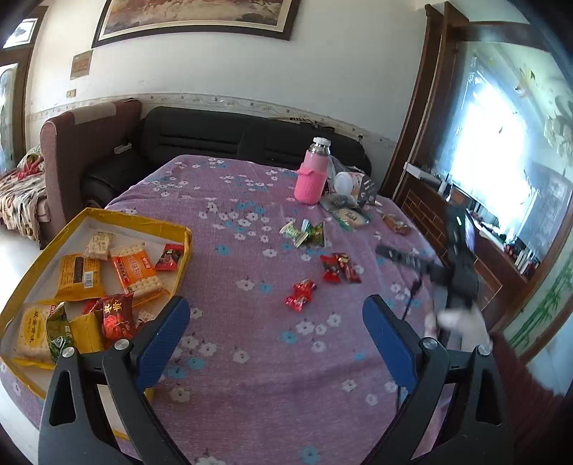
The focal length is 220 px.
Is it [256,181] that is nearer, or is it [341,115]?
[256,181]

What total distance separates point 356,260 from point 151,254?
401 millimetres

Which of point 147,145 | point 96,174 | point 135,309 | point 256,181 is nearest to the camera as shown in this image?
point 135,309

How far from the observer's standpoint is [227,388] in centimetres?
19.2

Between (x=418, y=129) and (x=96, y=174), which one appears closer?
(x=96, y=174)

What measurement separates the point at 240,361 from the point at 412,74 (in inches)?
95.08

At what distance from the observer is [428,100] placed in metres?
1.21

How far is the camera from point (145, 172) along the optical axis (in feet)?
4.37

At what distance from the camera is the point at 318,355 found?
257 mm

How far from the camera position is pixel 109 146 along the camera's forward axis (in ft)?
3.79

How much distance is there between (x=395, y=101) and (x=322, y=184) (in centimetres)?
174.2

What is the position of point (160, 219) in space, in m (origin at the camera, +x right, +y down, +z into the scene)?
(-0.231, -0.031, 0.402)

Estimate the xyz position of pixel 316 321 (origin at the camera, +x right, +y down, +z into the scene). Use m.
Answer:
(0.059, 0.128, 0.304)

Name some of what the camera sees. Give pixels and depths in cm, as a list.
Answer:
- dark sofa [215,136]: 146.6 cm
- yellow box [172,225]: 34.1 cm

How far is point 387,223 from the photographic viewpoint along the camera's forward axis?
624 millimetres

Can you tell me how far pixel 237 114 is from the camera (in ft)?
4.95

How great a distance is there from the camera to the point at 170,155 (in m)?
1.41

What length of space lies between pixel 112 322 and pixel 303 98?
6.191 feet
